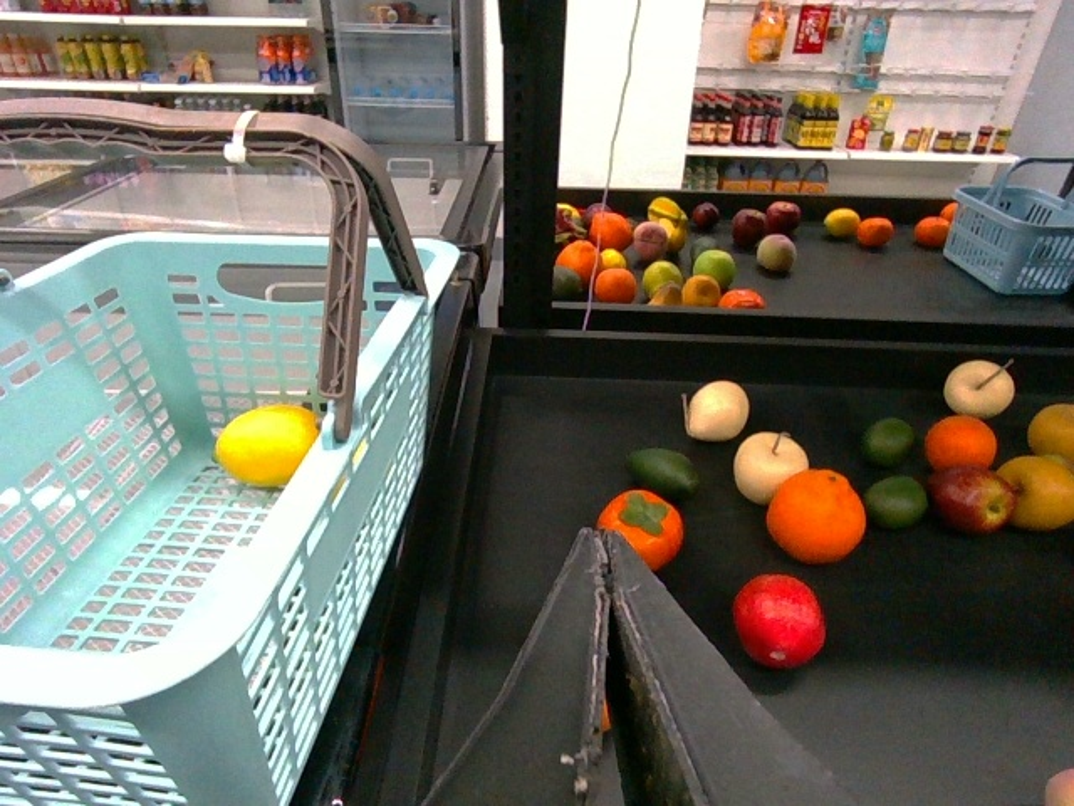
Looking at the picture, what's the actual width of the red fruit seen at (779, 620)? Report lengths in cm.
7.4
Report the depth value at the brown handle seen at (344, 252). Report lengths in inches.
10.4
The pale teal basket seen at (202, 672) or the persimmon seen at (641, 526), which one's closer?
pale teal basket
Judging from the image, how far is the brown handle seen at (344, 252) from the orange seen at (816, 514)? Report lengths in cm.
56.8
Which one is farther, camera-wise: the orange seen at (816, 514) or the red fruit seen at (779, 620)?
orange
